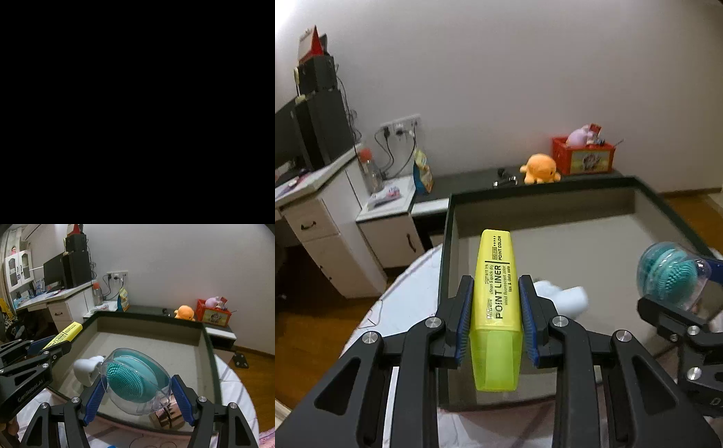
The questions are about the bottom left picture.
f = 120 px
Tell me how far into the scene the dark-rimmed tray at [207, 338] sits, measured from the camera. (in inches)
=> 8.1 inches
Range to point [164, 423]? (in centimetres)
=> 12.7 centimetres
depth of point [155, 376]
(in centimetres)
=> 9.0 centimetres
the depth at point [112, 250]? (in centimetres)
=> 95.5 centimetres
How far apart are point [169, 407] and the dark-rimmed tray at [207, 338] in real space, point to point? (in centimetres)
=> 14.9 centimetres
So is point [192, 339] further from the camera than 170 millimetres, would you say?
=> Yes
